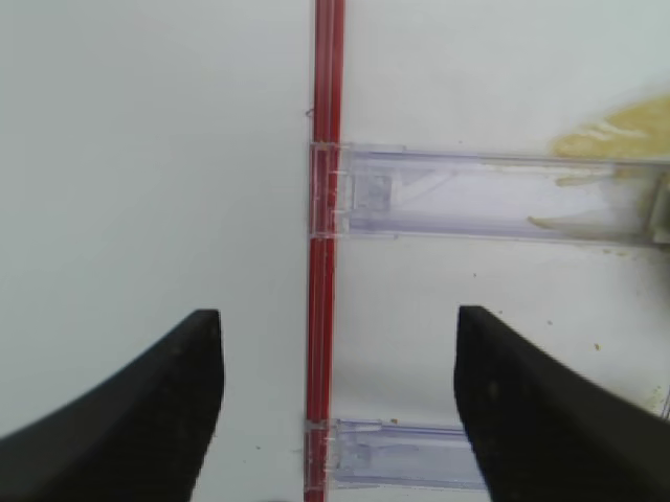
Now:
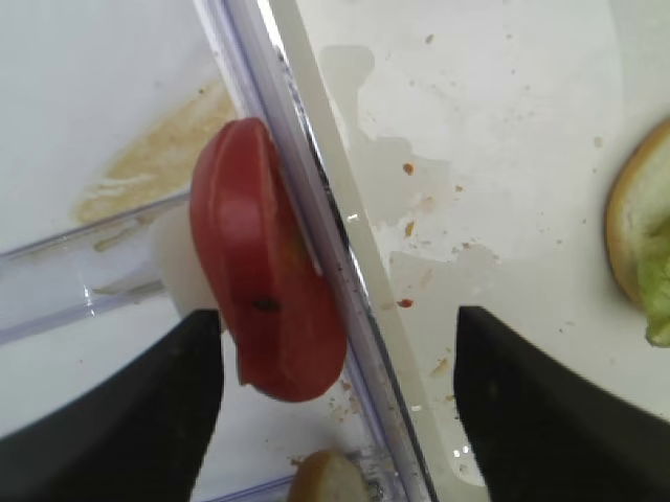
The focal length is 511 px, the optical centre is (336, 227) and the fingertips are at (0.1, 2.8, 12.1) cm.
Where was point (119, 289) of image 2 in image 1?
[554, 226]
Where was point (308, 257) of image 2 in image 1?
out of view
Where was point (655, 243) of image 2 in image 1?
out of view
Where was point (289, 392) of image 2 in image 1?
out of view
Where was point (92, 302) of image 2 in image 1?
[520, 229]
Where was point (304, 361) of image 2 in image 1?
out of view
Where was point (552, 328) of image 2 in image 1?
out of view
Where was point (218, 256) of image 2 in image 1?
out of view
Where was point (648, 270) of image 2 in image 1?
out of view
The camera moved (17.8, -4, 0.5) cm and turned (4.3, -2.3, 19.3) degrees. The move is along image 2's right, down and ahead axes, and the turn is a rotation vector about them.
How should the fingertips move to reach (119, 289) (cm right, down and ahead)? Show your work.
Same point in image 1: (554, 226)
Lens distortion: small
Corrected for the turn = (554, 226) rotated by (-4.3, 2.3, -19.3) degrees = (571, 187)
Shift in x = 571 − 119 = 452 px
Pixels from centre = 571 − 336 = 235 px
Depth = (focal length × move right − pixels from centre × move ahead) / shift = (511 × 17.8 − 235 × 0.5) / 452 = (9095.8 − 117.5) / 452 = 8978.3 / 452 = 19.9 cm
Right of the camera ≈ -8.3 cm
Down from the camera ≈ 2.4 cm
Offset = (right, down, depth) − fingertips = (-8.3, 2.4, 19.9) − (0.1, 2.8, 12.1) = (-8.4, -0.4, 7.8) cm
Would closing now pinch that exact spot? no
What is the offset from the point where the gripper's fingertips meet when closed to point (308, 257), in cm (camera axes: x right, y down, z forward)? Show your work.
Same point in image 1: out of view, so can't triangulate
Depth by eye ≈ 16.6 cm
Right of the camera = (x − centre x) × depth / focal length = (308 − 336) × 16.6 / 511 = -0.9 cm
Down from the camera = (y − centre y) × depth / focal length = (257 − 227) × 16.6 / 511 = 1.0 cm
Offset = (right, down, depth) − fingertips = (-0.9, 1.0, 16.6) − (0.1, 2.8, 12.1) = (-1.0, -1.8, 4.5) cm
Would closing now pinch that exact spot? no
